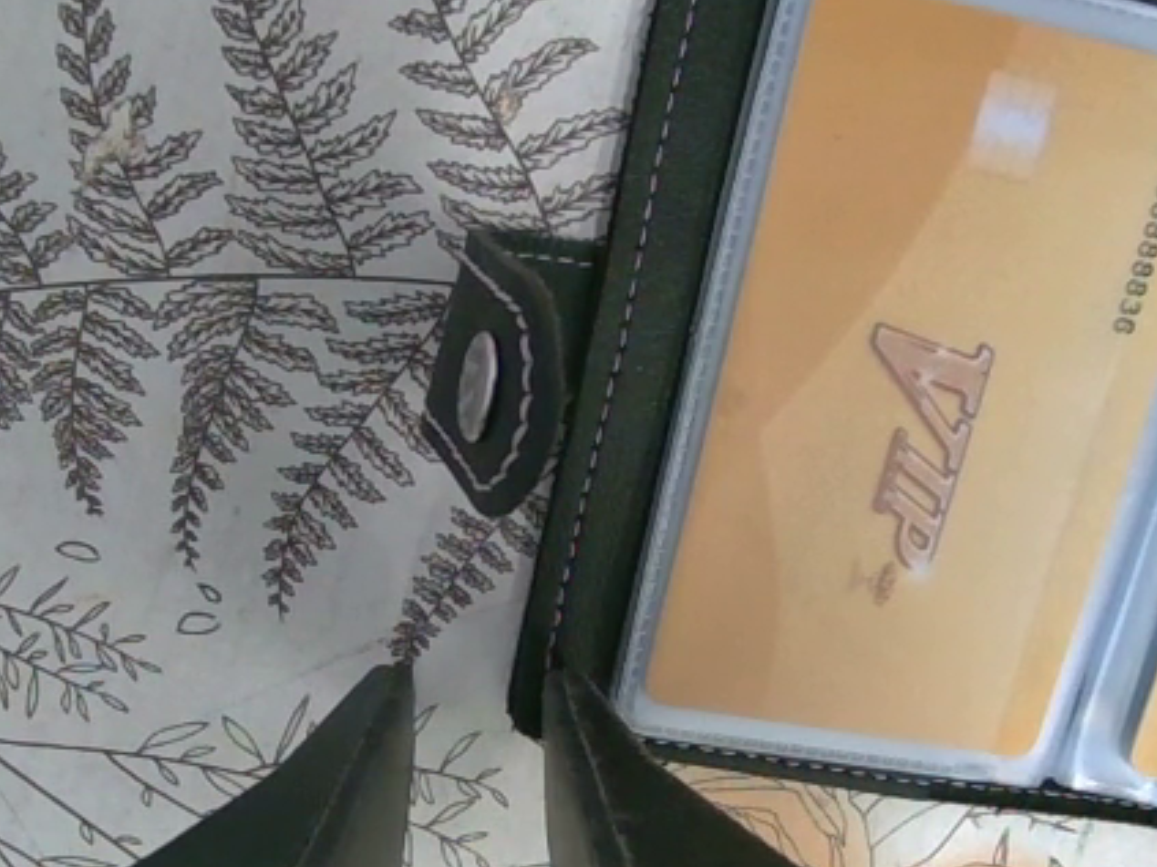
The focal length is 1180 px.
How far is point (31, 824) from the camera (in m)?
0.152
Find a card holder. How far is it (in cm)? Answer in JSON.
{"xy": [1100, 490], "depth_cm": 14.4}
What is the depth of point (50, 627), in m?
0.145
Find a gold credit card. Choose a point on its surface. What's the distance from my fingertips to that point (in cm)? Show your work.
Where the fingertips would meet: pixel (480, 691), depth ≈ 14.9 cm
Gold credit card: pixel (1002, 149), depth ≈ 13.2 cm
Forward = object depth − fingertip depth = 13.2 − 14.9 = -1.7 cm
Right of the fingertips ≈ 5.9 cm
Down from the fingertips ≈ -6.3 cm
Straight-line distance = √(forward² + right² + down²) = √((-1.7)² + 5.9² + (-6.3)²) = 8.8 cm
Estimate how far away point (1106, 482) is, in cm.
14.4
